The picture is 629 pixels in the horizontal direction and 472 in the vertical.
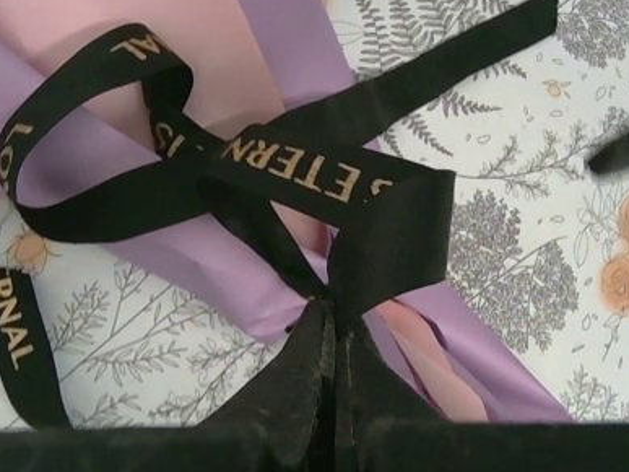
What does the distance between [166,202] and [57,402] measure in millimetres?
98

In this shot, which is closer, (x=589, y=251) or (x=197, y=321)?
(x=197, y=321)

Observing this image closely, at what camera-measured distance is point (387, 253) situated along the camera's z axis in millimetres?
145

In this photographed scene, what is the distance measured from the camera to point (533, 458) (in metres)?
0.032

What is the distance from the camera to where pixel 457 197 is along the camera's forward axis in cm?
33.2

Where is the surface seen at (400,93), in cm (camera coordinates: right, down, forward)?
(4.6, -7.5, 33.6)

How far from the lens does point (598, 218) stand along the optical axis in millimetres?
351

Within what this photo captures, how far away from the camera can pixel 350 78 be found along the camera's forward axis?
0.318 meters

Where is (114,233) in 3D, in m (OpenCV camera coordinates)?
(-0.071, -0.001, 0.229)

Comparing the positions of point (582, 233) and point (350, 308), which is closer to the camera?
point (350, 308)

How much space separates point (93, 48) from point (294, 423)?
0.185m

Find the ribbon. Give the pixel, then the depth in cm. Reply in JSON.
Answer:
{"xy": [304, 166], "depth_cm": 18.2}

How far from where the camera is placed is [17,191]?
22.9cm

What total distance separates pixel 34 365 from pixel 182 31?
0.144m

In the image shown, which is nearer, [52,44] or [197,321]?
[52,44]

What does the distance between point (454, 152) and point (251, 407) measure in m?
0.271

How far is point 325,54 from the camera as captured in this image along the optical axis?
0.996 ft

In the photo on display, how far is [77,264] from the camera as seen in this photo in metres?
0.280
